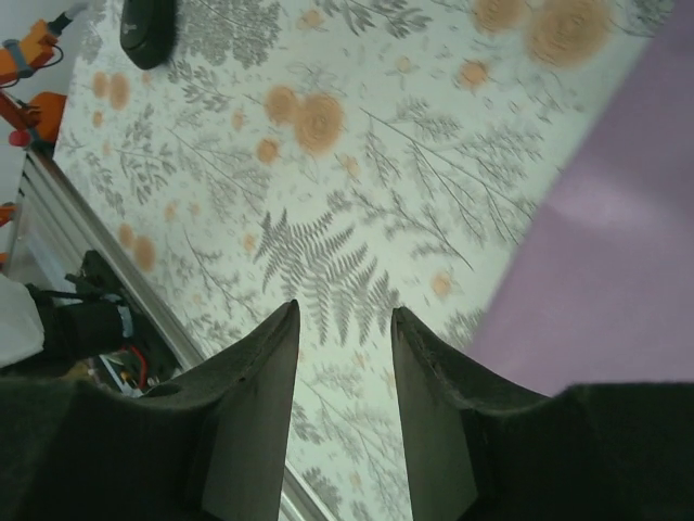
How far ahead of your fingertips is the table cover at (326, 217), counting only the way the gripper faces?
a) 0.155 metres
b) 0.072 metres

a) 0.155 metres

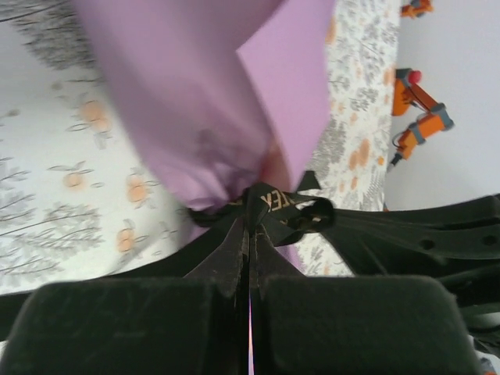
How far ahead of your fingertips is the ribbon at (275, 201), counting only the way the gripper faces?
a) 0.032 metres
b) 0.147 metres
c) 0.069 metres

a) 0.032 metres

